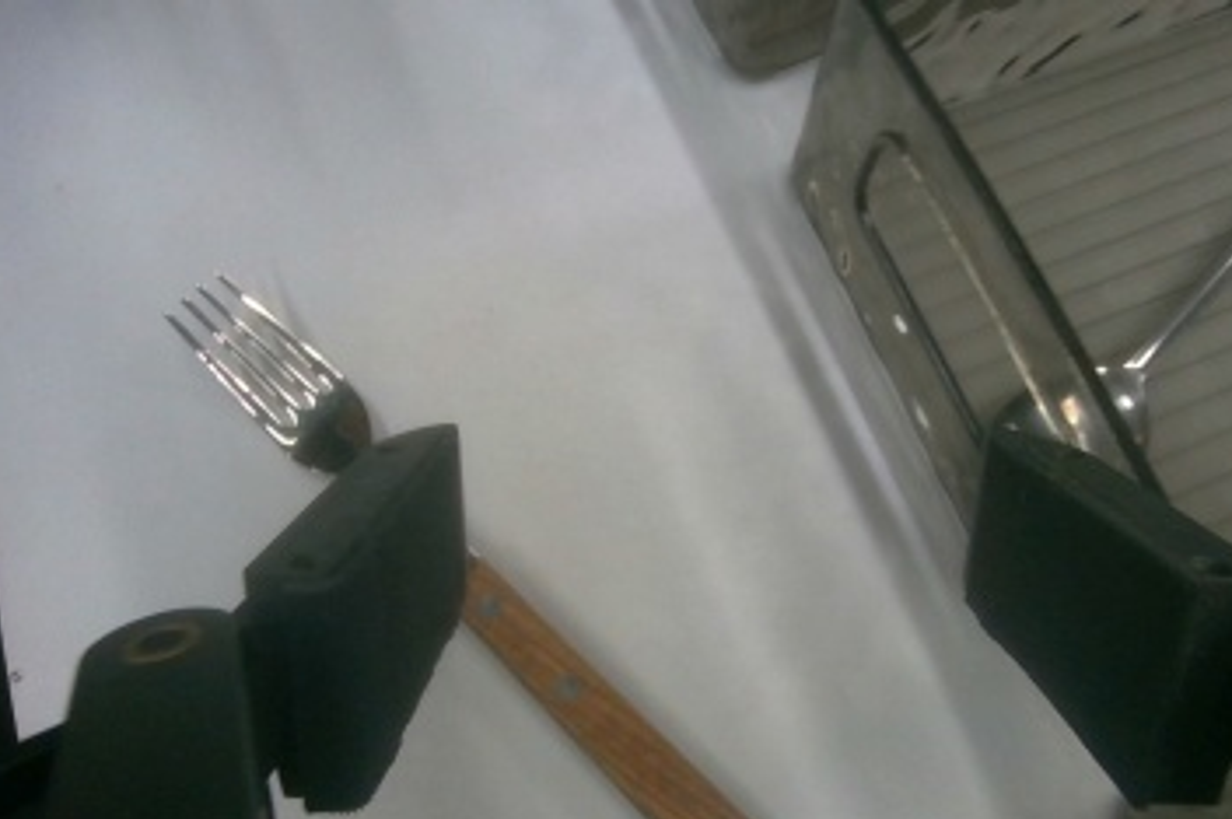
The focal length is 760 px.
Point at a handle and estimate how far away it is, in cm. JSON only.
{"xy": [649, 771], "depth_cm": 18.0}
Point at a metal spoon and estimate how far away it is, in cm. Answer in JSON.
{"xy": [1125, 376], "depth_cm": 21.0}
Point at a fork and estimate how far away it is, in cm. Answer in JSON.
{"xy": [288, 390], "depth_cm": 20.9}
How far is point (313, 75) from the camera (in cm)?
23.8
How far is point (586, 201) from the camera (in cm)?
22.6
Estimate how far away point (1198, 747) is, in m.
0.07
